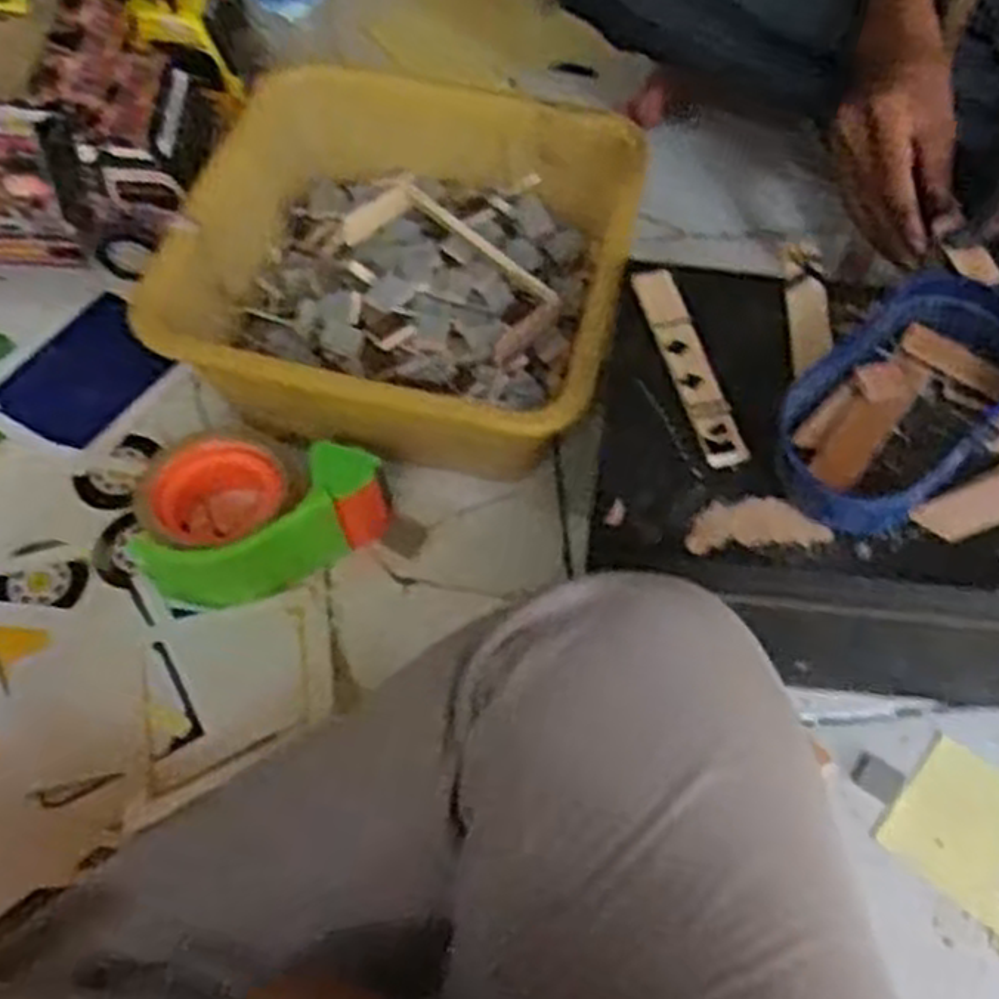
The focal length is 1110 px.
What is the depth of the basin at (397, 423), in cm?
73.9
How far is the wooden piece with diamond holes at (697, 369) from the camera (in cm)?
61.6
